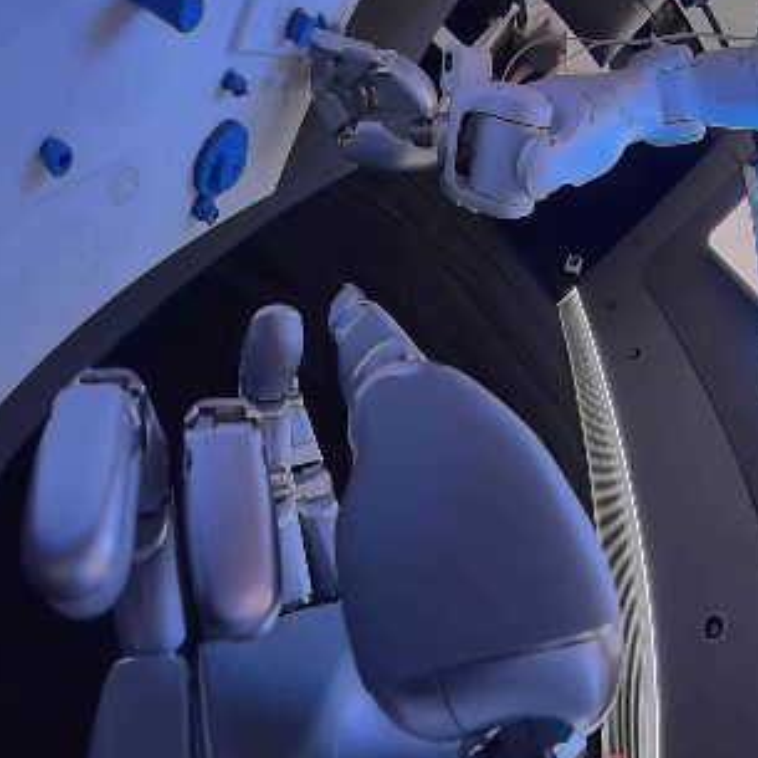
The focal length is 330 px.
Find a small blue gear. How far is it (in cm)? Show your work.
Pixel: (222, 157)
Edge pixels: (194, 215), (240, 122)
Apparent span = sqrt((240 - 194)^2 + (215 - 122)^2) = 104 px
Actual span: about 7.8 cm
Depth = focal length * actual span / apparent span = 330 * 7.8 / 104 = 24.8 cm
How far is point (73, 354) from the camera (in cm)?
21.2
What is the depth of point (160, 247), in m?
0.248
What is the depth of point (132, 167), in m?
0.164
